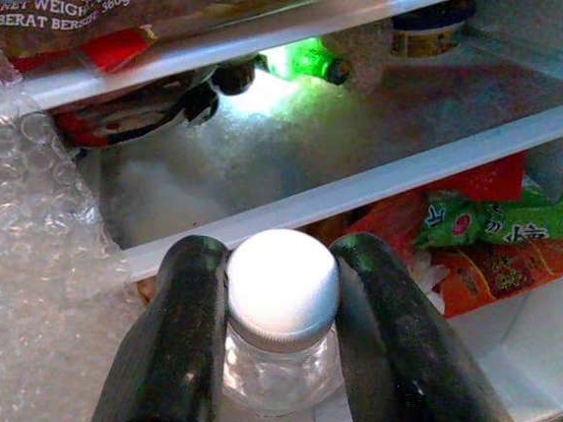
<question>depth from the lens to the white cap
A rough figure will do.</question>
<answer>3 inches.</answer>
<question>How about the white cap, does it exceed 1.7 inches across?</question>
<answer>No.</answer>
